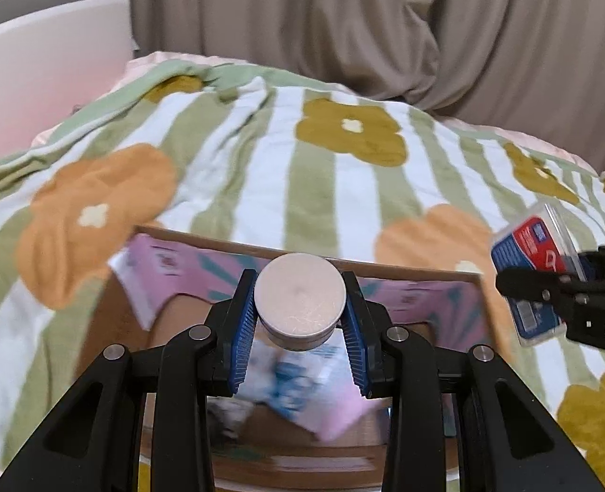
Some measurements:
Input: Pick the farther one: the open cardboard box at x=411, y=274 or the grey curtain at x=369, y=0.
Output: The grey curtain is further.
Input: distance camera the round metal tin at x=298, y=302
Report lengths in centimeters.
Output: The camera is 10.1 cm from the round metal tin at x=298, y=302.
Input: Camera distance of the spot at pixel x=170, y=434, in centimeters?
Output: It's about 4.7 cm away.
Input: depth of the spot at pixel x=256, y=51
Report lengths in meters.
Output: Depth: 0.829 m.
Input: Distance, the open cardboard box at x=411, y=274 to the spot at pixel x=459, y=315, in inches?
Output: 3.3 in
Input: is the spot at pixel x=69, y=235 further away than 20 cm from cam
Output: Yes.
